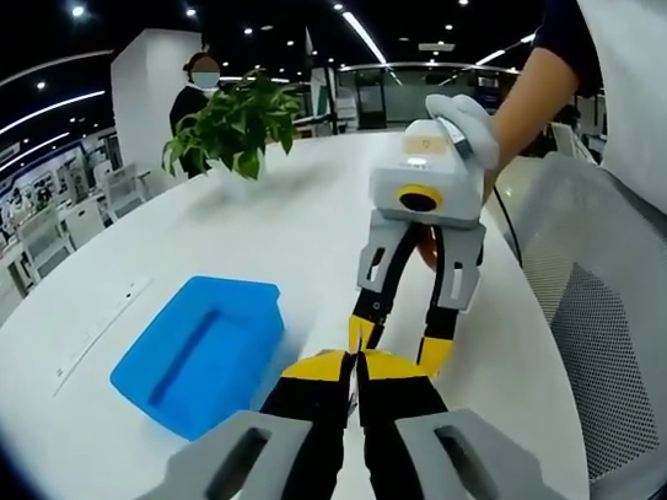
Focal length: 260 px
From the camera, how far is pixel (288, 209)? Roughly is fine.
Around 56cm
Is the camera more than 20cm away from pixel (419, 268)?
Yes
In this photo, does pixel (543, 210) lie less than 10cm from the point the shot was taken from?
No
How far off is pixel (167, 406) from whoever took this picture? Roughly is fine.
Around 18cm
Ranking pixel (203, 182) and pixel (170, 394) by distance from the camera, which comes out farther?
Pixel (203, 182)
